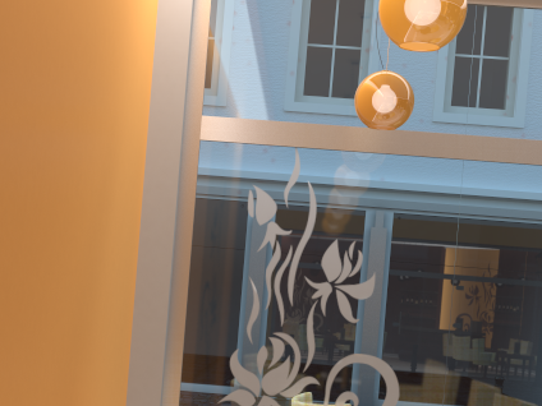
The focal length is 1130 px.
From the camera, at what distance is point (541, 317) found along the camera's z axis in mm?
6569

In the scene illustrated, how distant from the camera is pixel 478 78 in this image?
670 centimetres

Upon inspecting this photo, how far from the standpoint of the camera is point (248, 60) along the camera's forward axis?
6745 mm

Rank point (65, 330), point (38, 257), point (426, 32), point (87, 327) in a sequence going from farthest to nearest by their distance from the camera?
point (87, 327) > point (65, 330) > point (38, 257) > point (426, 32)

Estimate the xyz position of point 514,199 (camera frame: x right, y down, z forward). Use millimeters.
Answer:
(1409, -14, 6633)

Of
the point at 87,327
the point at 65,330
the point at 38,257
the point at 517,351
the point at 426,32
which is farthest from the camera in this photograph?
the point at 517,351

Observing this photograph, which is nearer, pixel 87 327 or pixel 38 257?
pixel 38 257

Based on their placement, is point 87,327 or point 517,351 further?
point 517,351

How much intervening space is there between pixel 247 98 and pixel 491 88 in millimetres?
1416

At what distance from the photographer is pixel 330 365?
21.6ft

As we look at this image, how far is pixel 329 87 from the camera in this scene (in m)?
6.72

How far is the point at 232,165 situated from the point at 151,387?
4.54ft

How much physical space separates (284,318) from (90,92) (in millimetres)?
2238

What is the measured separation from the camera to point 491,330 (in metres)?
6.57

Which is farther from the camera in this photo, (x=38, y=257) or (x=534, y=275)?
(x=534, y=275)

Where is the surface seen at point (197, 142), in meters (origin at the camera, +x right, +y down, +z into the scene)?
(-0.43, -0.35, 6.70)

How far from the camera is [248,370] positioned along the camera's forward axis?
6.59 metres

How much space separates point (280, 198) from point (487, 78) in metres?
1.38

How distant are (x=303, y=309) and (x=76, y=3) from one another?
2.71 meters

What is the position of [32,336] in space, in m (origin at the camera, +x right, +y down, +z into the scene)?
(-0.87, 0.49, 4.11)

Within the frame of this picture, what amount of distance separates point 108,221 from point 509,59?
2.64m

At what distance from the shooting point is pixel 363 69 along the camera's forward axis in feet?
22.1

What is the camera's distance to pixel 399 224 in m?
6.64
